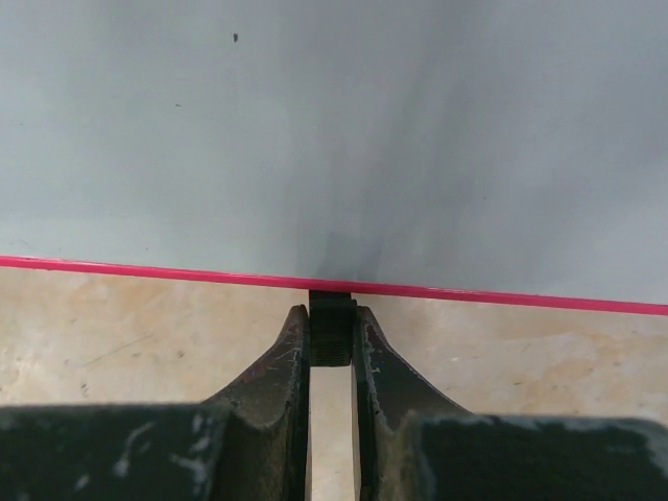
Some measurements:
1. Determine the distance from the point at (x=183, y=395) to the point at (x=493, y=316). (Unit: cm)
12.6 cm
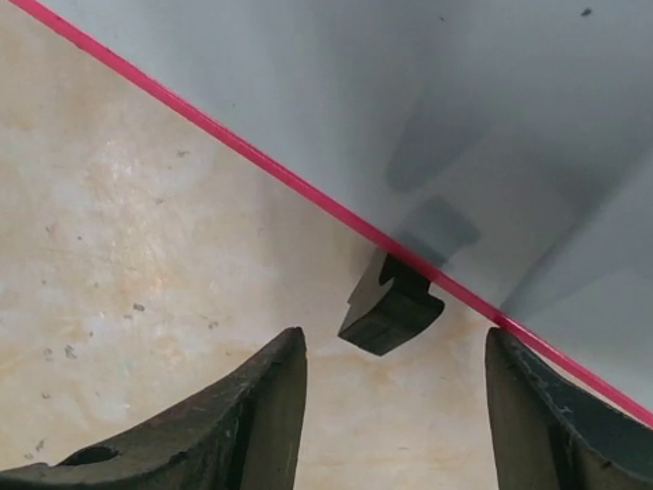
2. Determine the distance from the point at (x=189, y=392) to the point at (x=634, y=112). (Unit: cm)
15.3 cm
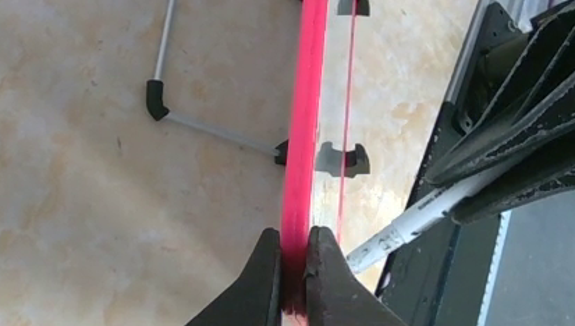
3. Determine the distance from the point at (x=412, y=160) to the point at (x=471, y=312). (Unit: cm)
14.8 cm
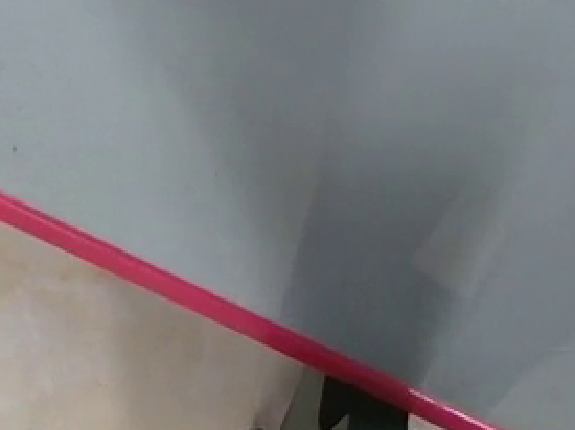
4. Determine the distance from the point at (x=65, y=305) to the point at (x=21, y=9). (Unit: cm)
4.4 cm
